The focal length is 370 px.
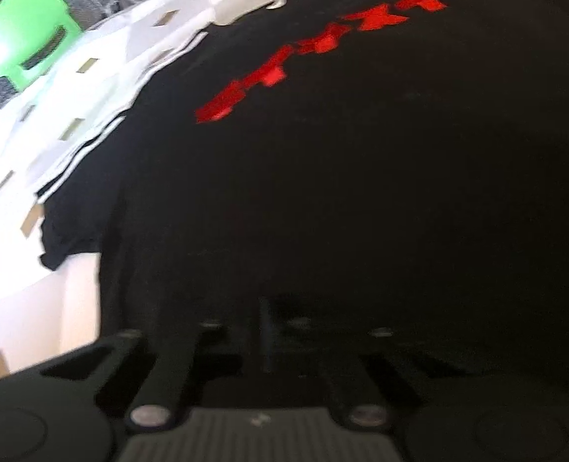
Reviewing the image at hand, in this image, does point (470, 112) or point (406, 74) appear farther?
point (406, 74)

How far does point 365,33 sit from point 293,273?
0.556 feet

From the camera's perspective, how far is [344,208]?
166 mm

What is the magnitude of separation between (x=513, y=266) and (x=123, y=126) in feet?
1.06

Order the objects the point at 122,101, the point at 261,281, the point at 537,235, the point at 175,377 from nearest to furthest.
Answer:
the point at 175,377 → the point at 537,235 → the point at 261,281 → the point at 122,101

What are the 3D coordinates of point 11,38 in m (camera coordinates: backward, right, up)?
(-0.622, -0.657, 0.469)

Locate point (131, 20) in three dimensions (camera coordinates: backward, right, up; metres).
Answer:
(-0.613, -0.304, 0.427)

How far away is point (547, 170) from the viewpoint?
127mm

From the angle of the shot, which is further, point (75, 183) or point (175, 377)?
point (75, 183)

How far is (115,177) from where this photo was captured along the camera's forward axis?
0.28 meters

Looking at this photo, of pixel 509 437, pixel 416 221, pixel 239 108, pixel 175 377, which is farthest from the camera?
pixel 239 108

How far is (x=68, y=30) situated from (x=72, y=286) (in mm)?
749

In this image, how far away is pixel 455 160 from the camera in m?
0.15

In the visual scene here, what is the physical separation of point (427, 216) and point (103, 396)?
0.431 feet

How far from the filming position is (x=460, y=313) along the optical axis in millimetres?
120

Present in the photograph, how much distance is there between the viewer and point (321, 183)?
17.8 centimetres

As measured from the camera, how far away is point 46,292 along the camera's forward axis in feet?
0.85

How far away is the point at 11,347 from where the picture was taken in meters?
0.23

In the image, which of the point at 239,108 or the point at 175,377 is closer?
the point at 175,377

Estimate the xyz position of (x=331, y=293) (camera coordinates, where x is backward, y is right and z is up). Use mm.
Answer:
(-148, 19, -25)

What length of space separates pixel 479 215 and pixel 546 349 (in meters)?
0.06

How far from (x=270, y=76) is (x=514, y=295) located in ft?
0.67

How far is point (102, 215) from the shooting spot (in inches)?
10.20
